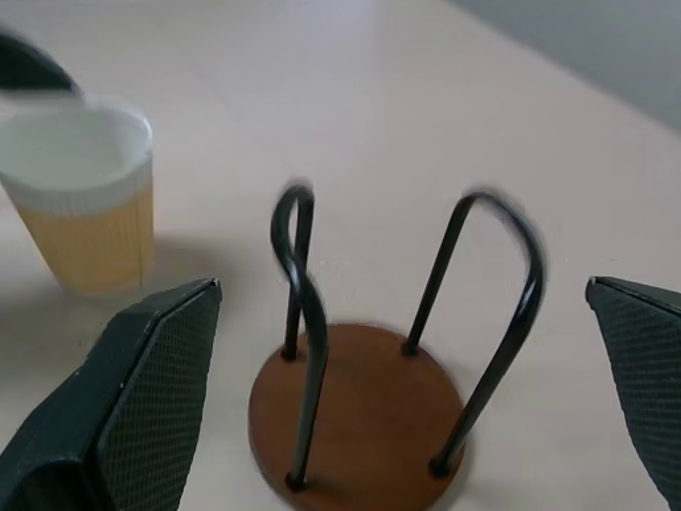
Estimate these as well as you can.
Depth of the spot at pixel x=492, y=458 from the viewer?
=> Estimated at 24.5 cm.
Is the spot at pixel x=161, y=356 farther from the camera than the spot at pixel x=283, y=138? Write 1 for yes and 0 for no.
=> 0
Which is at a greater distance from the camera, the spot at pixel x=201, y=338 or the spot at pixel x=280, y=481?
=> Probably the spot at pixel x=280, y=481.
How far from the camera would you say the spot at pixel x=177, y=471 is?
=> The camera is 7.9 cm from the spot at pixel x=177, y=471.
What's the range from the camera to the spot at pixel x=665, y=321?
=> Depth: 7.8 cm.
